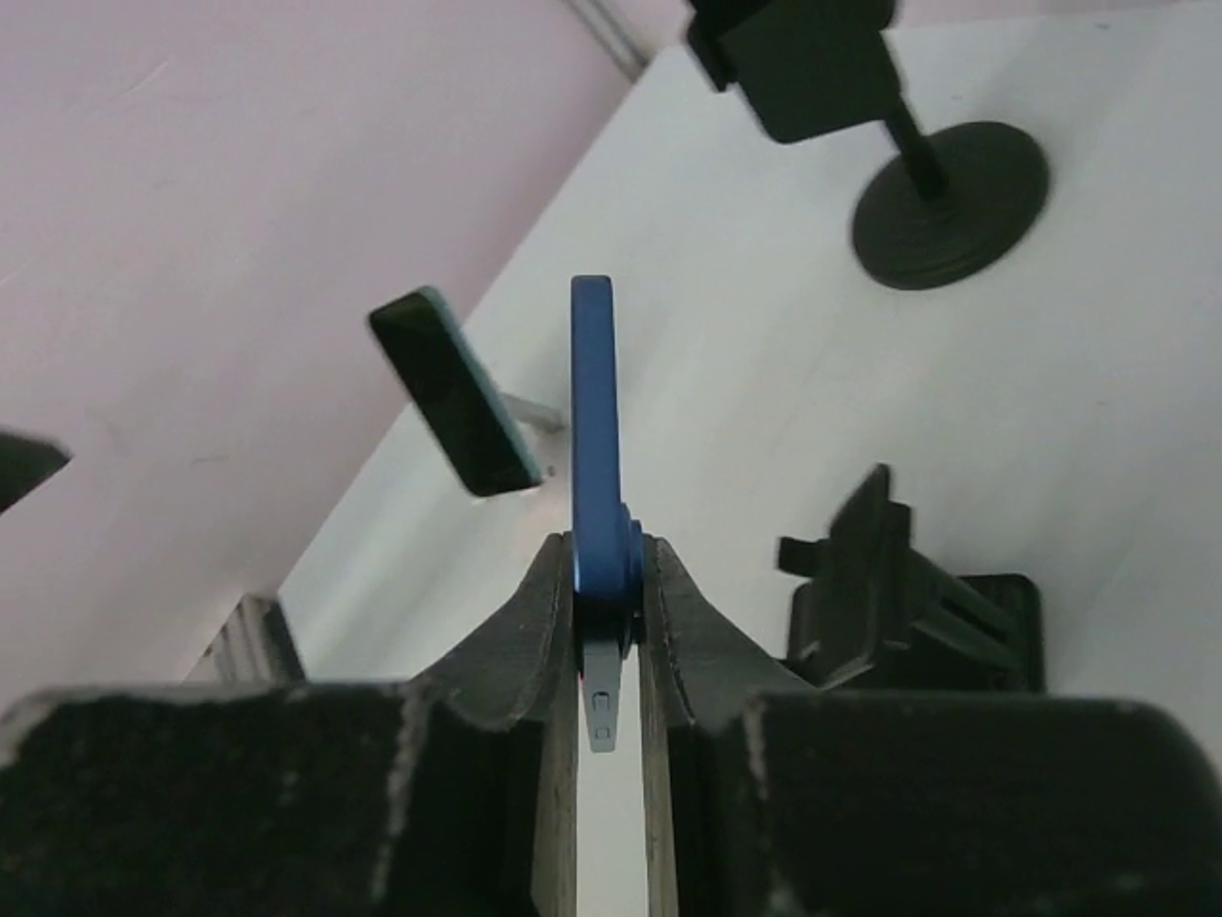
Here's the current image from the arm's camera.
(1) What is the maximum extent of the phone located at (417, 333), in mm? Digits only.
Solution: 144
